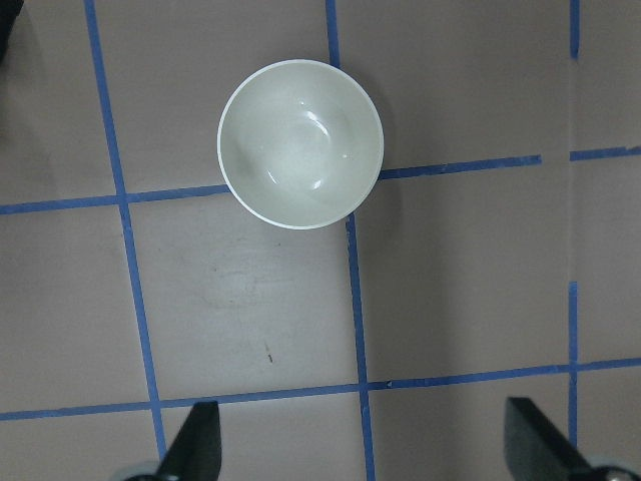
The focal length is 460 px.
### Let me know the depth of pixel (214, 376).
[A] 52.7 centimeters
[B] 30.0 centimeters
[A]

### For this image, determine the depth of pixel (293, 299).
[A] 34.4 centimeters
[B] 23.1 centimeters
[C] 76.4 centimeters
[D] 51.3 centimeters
[D]

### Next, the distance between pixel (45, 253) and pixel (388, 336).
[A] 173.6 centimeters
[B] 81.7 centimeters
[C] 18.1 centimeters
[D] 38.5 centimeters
[D]

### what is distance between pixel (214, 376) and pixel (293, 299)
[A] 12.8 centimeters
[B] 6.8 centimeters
[A]

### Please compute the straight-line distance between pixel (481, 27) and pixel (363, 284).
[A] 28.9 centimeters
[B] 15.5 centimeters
[A]

